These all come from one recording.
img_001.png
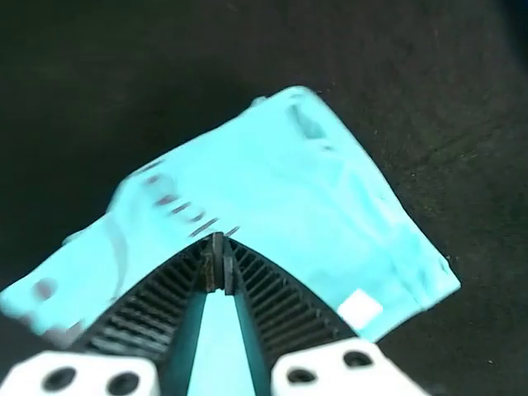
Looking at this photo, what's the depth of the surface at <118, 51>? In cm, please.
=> 17.0
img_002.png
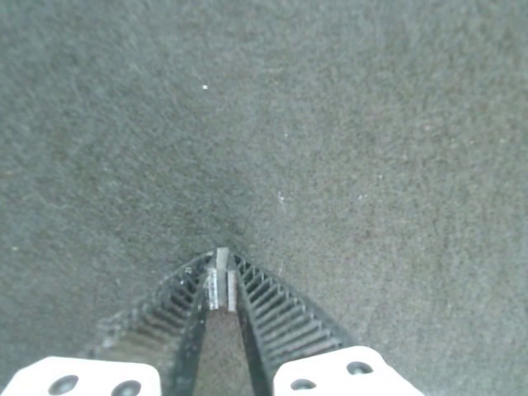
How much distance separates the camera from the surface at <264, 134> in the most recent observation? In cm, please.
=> 14.7
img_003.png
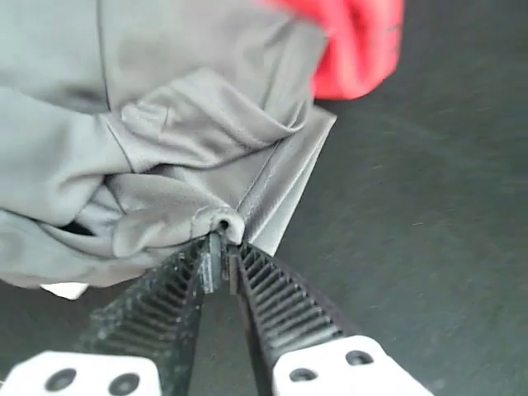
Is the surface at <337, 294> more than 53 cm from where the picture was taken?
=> nope
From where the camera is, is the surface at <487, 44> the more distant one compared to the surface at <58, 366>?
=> yep
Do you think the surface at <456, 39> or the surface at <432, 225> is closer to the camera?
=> surface at <456, 39>
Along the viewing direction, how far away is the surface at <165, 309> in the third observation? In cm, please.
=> 9.5
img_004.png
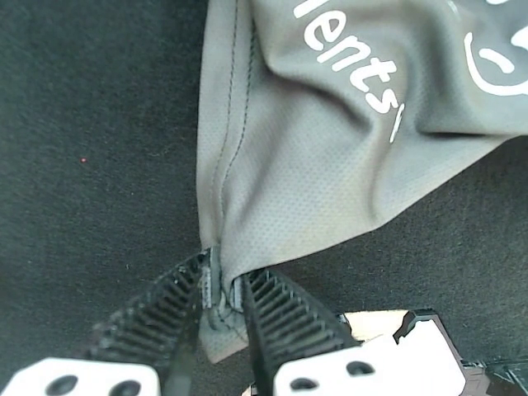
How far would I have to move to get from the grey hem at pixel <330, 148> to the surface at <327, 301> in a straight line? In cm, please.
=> 11.1
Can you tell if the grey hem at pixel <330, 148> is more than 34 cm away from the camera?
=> nope
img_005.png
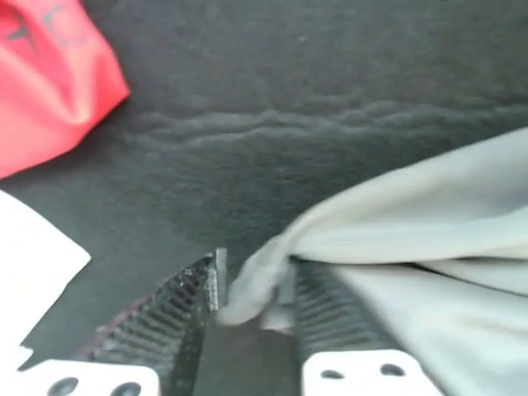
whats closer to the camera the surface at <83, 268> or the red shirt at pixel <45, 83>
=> red shirt at pixel <45, 83>
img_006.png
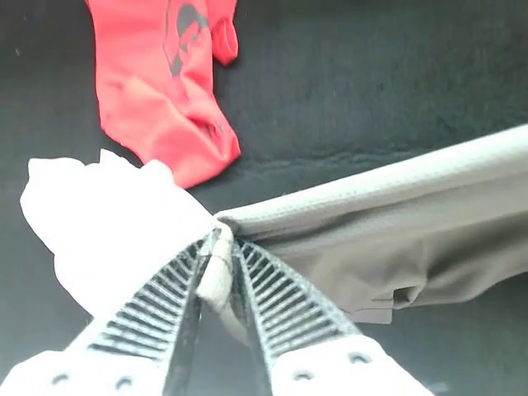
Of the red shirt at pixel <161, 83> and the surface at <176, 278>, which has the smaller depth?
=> surface at <176, 278>
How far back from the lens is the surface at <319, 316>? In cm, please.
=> 9.2
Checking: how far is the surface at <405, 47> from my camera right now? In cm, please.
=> 33.9
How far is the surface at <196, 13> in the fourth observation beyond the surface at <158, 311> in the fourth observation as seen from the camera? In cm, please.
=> 5.3
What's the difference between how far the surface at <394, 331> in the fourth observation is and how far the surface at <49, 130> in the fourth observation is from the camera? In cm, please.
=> 4.7
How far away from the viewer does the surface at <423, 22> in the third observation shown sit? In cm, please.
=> 19.2
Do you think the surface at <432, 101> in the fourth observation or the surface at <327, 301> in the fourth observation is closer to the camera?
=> surface at <432, 101> in the fourth observation
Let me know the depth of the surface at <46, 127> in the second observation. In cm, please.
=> 14.1
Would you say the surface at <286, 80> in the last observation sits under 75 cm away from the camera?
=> yep
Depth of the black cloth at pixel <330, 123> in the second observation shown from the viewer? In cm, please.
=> 14.7
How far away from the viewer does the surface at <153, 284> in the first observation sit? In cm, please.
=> 10.1
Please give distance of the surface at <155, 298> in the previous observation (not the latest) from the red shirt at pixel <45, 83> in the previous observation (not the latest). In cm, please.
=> 9.6
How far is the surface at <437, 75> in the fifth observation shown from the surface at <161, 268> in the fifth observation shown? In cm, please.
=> 13.2
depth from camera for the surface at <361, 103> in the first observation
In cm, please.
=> 16.9
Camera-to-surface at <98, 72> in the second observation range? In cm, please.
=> 13.8
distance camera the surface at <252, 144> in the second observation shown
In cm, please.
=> 14.8
